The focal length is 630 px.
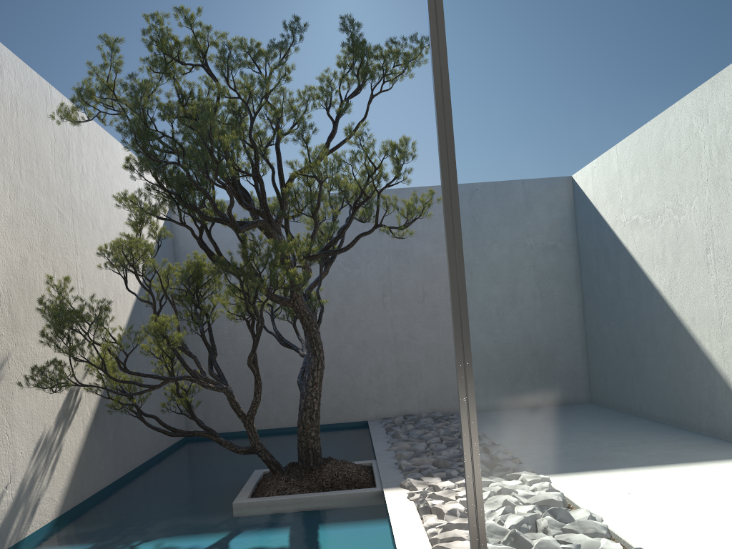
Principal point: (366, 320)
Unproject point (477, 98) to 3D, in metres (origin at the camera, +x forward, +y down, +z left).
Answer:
(1.73, -0.61, -0.30)

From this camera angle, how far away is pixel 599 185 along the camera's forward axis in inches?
68.1

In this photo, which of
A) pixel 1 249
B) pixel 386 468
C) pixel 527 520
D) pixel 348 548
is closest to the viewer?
pixel 527 520

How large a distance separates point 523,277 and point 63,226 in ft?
12.8

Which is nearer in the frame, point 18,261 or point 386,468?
point 18,261

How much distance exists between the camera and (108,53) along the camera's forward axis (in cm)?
393

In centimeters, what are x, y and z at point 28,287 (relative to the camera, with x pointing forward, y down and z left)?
(399, -21, 213)

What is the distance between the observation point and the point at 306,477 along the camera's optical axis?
4458 mm

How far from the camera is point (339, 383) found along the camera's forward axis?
7546 millimetres

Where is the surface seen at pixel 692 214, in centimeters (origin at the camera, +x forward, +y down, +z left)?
(174, -29, -90)

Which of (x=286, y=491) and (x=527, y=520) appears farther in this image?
(x=286, y=491)

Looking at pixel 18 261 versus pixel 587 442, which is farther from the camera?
pixel 18 261

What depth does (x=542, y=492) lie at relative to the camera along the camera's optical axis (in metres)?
1.71

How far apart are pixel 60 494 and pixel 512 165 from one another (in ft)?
12.5

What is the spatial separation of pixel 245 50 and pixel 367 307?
3.84 meters

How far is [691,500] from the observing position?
5.64ft

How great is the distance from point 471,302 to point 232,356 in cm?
612

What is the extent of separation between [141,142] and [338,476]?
8.33ft

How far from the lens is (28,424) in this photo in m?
3.86

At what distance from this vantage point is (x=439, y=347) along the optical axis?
7.59 metres

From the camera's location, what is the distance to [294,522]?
377 centimetres

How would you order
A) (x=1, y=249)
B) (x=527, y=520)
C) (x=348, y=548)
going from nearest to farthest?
(x=527, y=520)
(x=348, y=548)
(x=1, y=249)

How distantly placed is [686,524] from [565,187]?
0.97m
